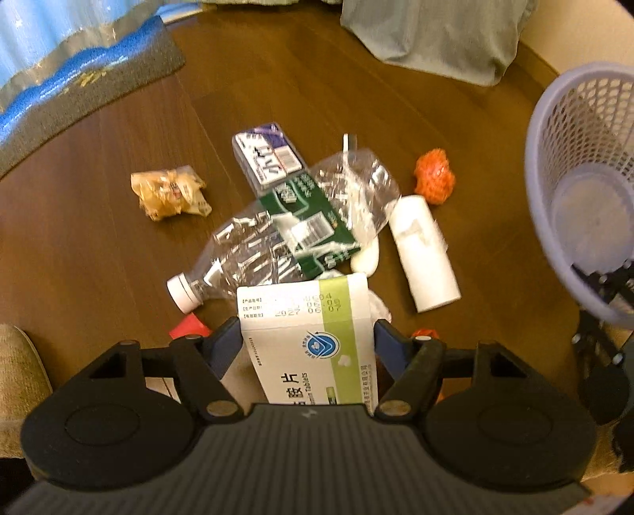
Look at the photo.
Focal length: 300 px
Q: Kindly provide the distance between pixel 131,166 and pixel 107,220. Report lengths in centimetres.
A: That's roughly 6.9 centimeters.
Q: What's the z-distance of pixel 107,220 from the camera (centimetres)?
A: Around 24.8 centimeters.
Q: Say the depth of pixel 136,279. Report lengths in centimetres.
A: 22.3 centimeters or so.
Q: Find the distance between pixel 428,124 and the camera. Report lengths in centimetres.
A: That's 29.8 centimeters.
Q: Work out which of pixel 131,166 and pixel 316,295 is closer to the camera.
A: Pixel 316,295 is the nearer one.
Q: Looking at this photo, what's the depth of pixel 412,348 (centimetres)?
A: Approximately 10.4 centimeters.
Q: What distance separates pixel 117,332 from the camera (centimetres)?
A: Depth: 20.3 centimeters.
